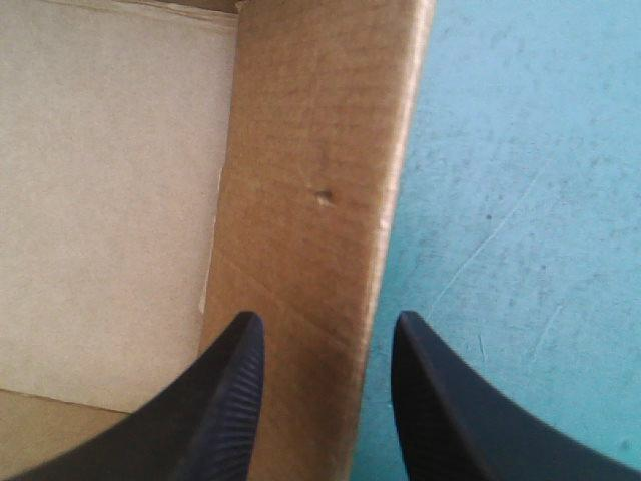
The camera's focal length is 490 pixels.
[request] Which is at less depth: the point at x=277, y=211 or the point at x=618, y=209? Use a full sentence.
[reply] Measured from the camera, the closer of the point at x=277, y=211 and the point at x=618, y=209 is the point at x=277, y=211.
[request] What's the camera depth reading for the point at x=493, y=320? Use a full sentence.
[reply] The picture puts the point at x=493, y=320 at a depth of 0.214 m.
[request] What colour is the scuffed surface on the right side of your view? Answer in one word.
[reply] Blue
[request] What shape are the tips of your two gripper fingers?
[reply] They are narrow with rounded ends.
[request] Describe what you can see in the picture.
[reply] Two dark gripper fingers are at the bottom of the view, in front of the side of an open brown cardboard box on a scuffed blue surface.
